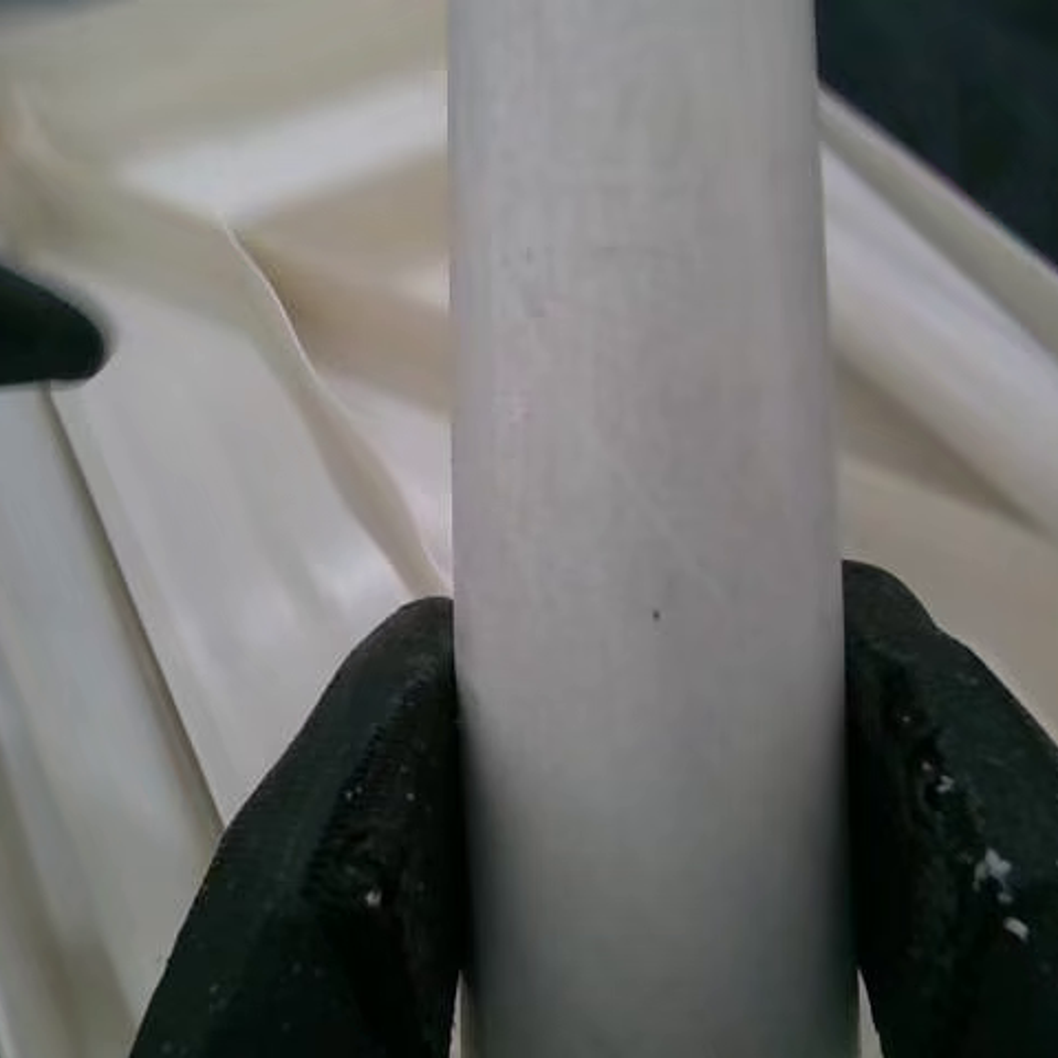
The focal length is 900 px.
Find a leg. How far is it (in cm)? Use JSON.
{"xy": [642, 505], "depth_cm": 6.8}
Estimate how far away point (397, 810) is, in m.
0.06
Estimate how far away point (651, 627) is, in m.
0.07
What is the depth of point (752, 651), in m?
0.07
